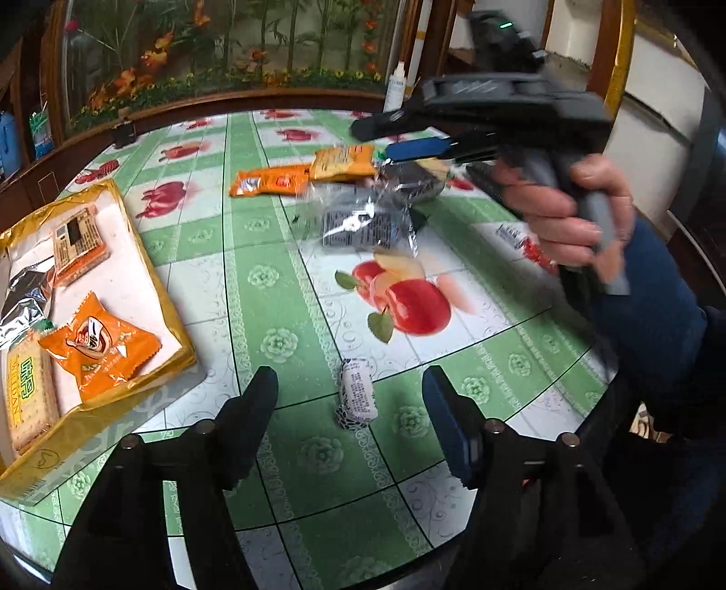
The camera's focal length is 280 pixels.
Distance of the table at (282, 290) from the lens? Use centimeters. That's 19.1 cm.
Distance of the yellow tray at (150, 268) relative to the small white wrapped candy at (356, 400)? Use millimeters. Close to 146 mm.
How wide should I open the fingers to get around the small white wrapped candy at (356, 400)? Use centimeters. 1.8 cm or so.
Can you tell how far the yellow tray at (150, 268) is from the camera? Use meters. Estimated at 0.144 m.
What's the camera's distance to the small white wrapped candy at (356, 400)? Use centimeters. The camera is 12.6 cm from the small white wrapped candy at (356, 400).
